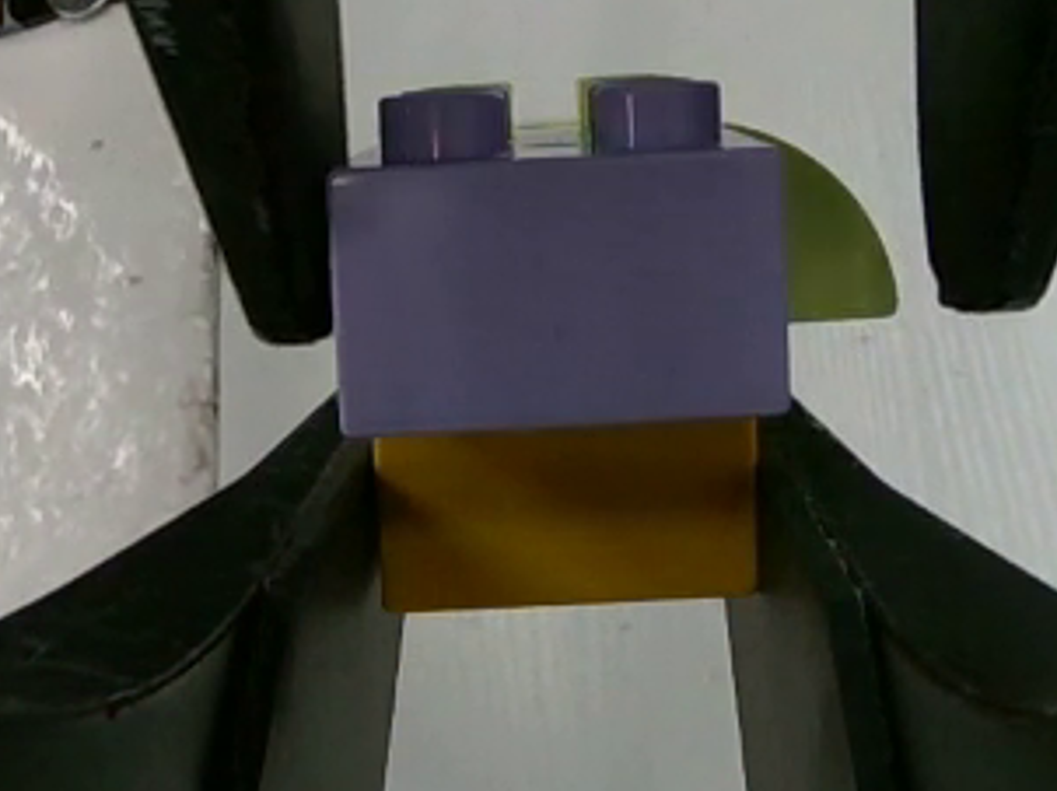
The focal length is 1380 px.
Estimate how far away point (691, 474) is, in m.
0.115
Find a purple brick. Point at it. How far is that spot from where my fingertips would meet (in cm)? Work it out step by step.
Where the fingertips would meet: pixel (566, 401), depth ≈ 14.9 cm
Purple brick: pixel (551, 285), depth ≈ 9.6 cm
Forward = object depth - fingertip depth = 9.6 - 14.9 = -5.3 cm
Right of the fingertips ≈ -0.1 cm
Down from the fingertips ≈ -1.5 cm
Total distance = sqrt(forward^2 + right^2 + down^2) = sqrt((-5.3)^2 + (-0.1)^2 + (-1.5)^2) = 5.5 cm
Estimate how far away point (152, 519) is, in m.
0.410
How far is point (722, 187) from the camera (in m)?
0.096
